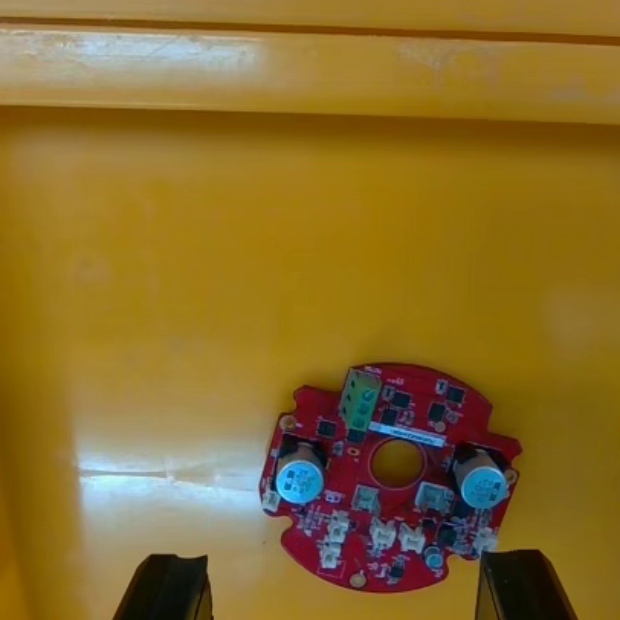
Find the true width of the round red circuit board. Measure in cm. Digits only. Answer: 9.1
